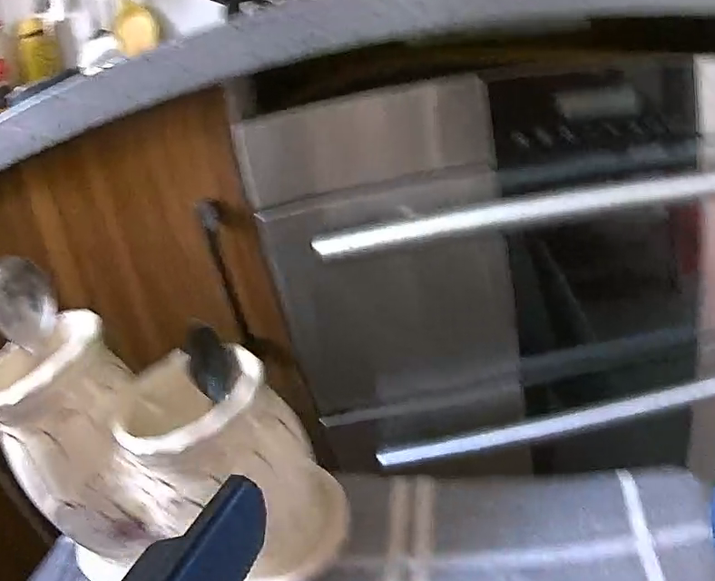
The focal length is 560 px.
Which is nearest the camera out of the point at (x=680, y=74) and the jars seen at (x=219, y=450)? Answer in a sentence. -> Looking at the point at (x=680, y=74) and the jars seen at (x=219, y=450), what sits nearer the lens is the jars seen at (x=219, y=450).
I'm trying to figure out how much farther back the point at (x=476, y=66) is than the point at (x=48, y=380). Any idea? Answer in a sentence. -> Relative to the camera, the point at (x=476, y=66) is deeper than the point at (x=48, y=380) by 25.1 centimetres.
i need the depth for the point at (x=587, y=130)
Answer in a sentence. -> From the lens, the point at (x=587, y=130) is about 42.5 centimetres away.
Tell me how far into the scene the point at (x=339, y=529) sits, measured from the camera. Answer in a sentence. -> The depth at the point at (x=339, y=529) is 28.2 centimetres.
How much distance separates the camera from the point at (x=295, y=346)? Answer in a sentence. -> Seen from the camera, the point at (x=295, y=346) lies at a depth of 52.4 centimetres.
Camera distance of the point at (x=158, y=270)? Answer in a sentence. -> The distance from the camera to the point at (x=158, y=270) is 49.5 centimetres.
So how far is the jars seen at (x=219, y=450) from the point at (x=48, y=380)? Answer in a sentence. -> The Euclidean distance from the jars seen at (x=219, y=450) to the point at (x=48, y=380) measures 9.2 centimetres.
